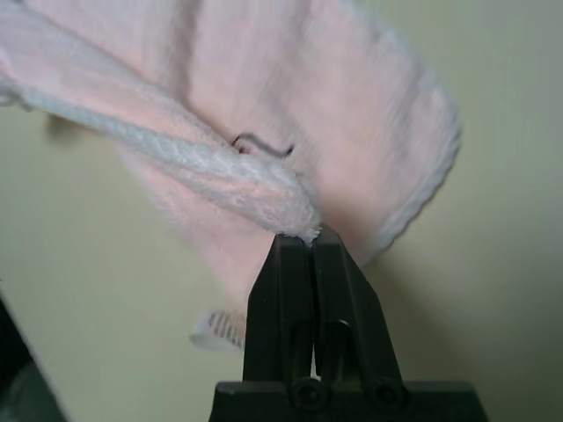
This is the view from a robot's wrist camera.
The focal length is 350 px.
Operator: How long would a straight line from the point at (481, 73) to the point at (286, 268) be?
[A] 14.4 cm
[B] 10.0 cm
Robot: A
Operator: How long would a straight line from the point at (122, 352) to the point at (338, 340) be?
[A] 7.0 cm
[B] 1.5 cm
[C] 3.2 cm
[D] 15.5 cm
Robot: D
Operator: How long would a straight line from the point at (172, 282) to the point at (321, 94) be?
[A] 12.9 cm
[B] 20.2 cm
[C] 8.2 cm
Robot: A
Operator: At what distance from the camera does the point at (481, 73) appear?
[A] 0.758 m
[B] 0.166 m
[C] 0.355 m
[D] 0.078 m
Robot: B
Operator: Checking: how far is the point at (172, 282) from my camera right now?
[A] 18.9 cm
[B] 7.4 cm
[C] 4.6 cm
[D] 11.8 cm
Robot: A
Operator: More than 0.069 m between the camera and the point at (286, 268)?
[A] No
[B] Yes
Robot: B
